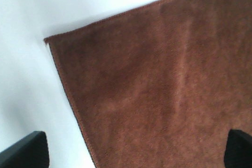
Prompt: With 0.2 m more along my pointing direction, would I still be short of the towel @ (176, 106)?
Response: No

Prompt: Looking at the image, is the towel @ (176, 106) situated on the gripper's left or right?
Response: right

